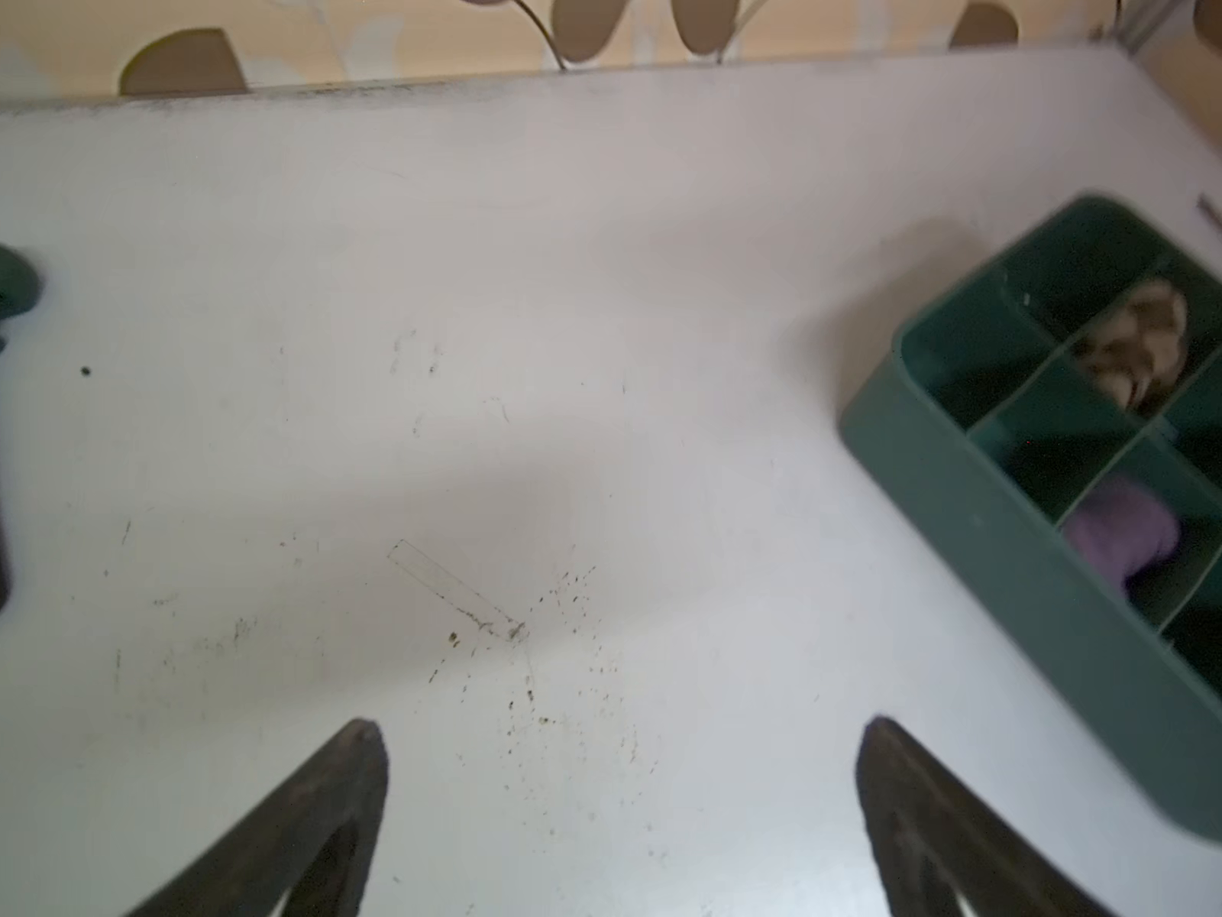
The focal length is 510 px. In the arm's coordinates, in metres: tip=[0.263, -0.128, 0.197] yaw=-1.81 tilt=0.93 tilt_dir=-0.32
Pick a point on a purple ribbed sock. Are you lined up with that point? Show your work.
Purple ribbed sock: at (1117, 532)
Where the gripper would land if lowered vertically: (579, 739)
Offset right in the image: about 0.282 m
Offset up in the image: about 0.092 m
Image right, in the arm's axes = (cos(yaw), sin(yaw)) = (cos(-1.81), sin(-1.81)) = (-0.237, -0.972)
Image up, in the arm's axes = (-sin(yaw), cos(yaw)) = (0.972, -0.237)
Move = offset right * image right + offset up * image up = 0.282 * (-0.237, -0.972) + 0.092 * (0.972, -0.237) = (0.023, -0.296) m
New position = tip + move = (0.263, -0.128) + (0.023, -0.296) = (0.286, -0.424) m
Distance to move = sqrt(0.023^2 + (-0.296)^2) = 0.297 m
Lined up (within 0.02 m)? 0.297 >= 0.02, so no
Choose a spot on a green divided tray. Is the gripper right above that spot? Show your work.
Green divided tray: at (962, 509)
Where the gripper would land if lowered vertically: (579, 739)
Offset right in the image: about 0.204 m
Offset up in the image: about 0.104 m
Image right, in the arm's axes = (cos(yaw), sin(yaw)) = (cos(-1.81), sin(-1.81)) = (-0.237, -0.972)
Image up, in the arm's axes = (-sin(yaw), cos(yaw)) = (0.972, -0.237)
Move = offset right * image right + offset up * image up = 0.204 * (-0.237, -0.972) + 0.104 * (0.972, -0.237) = (0.053, -0.223) m
New position = tip + move = (0.263, -0.128) + (0.053, -0.223) = (0.316, -0.351) m
Distance to move = sqrt(0.053^2 + (-0.223)^2) = 0.229 m
Lined up (within 0.02 m)? 0.229 >= 0.02, so no
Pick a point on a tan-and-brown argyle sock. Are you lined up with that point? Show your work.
Tan-and-brown argyle sock: at (1136, 341)
Where the gripper would land if lowered vertically: (579, 739)
Offset right in the image: about 0.334 m
Offset up in the image: about 0.203 m
Image right, in the arm's axes = (cos(yaw), sin(yaw)) = (cos(-1.81), sin(-1.81)) = (-0.237, -0.972)
Image up, in the arm's axes = (-sin(yaw), cos(yaw)) = (0.972, -0.237)
Move = offset right * image right + offset up * image up = 0.334 * (-0.237, -0.972) + 0.203 * (0.972, -0.237) = (0.118, -0.373) m
New position = tip + move = (0.263, -0.128) + (0.118, -0.373) = (0.381, -0.501) m
Distance to move = sqrt(0.118^2 + (-0.373)^2) = 0.391 m
Lined up (within 0.02 m)? 0.391 >= 0.02, so no
